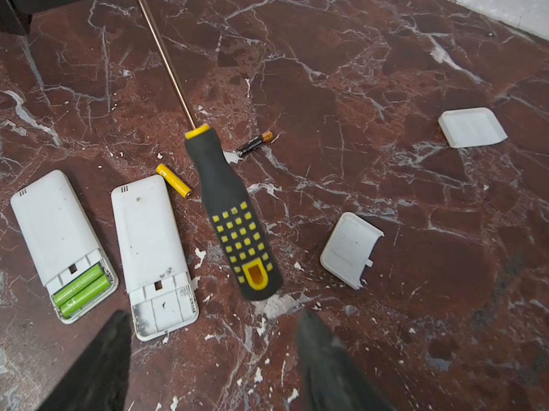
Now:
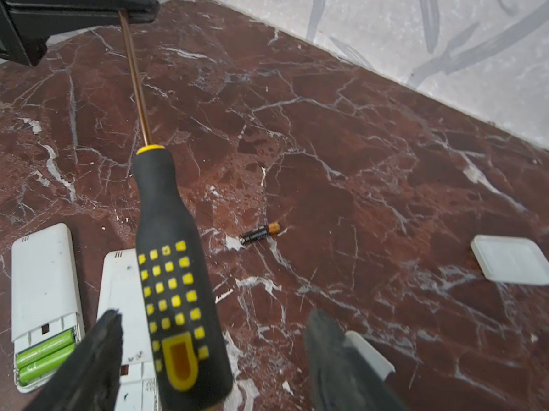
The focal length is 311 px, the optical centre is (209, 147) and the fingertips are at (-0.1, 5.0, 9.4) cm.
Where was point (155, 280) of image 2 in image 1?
[230, 231]
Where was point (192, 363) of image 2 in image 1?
[263, 274]
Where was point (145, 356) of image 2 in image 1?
[175, 270]
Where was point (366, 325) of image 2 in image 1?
[357, 204]
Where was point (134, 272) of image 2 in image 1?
[147, 203]
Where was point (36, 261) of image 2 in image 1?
[41, 211]
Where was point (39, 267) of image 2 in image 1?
[47, 216]
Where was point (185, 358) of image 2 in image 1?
[258, 272]
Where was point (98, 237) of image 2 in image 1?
[97, 176]
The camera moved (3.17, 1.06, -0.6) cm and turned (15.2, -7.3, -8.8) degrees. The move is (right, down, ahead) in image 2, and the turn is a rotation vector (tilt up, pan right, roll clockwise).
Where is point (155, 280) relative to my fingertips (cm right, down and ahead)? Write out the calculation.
Same point in image 1: (230, 231)
Lens distortion: small
With the camera's turn undone = (230, 231) rotated by (-15.2, 7.3, 8.8) degrees = (253, 337)
Parallax in x = 253 - 155 = 98 px
Pixels from centre = 253 - 209 = 44 px
Depth = (focal length * move right - pixels from centre * move ahead) / parallax = (311 * 3.17 - 44 * (-0.6)) / 98 = (985.87 - (-26.4)) / 98 = 1012.27 / 98 = 10.3 cm
Right of the camera ~ -1.8 cm
Down from the camera ~ 4.1 cm
From the fingertips = (right, down, depth) - fingertips = (-1.8, 4.1, 10.3) - (-0.1, 5.0, 9.4) = (-1.7, -0.9, 0.9) cm
If I closed now, would that point be between the fingertips? maybe
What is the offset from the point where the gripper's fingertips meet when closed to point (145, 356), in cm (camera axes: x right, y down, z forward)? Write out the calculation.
Same point in image 1: (175, 270)
Lens distortion: small
With the camera's turn undone = (175, 270) rotated by (-15.2, 7.3, 8.8) degrees = (185, 372)
Parallax in x = 185 - 145 = 40 px
Pixels from centre = 185 - 209 = -24 px
Depth = (focal length * move right - pixels from centre * move ahead) / parallax = (311 * 3.17 - (-24) * (-0.6)) / 40 = (985.87 - 14.4) / 40 = 971.47 / 40 = 24.3 cm
Right of the camera ~ -5.0 cm
Down from the camera ~ 15.3 cm
From the fingertips = (right, down, depth) - fingertips = (-5.0, 15.3, 24.3) - (-0.1, 5.0, 9.4) = (-4.9, 10.3, 14.9) cm
If I closed now, would that point be between the fingertips? no
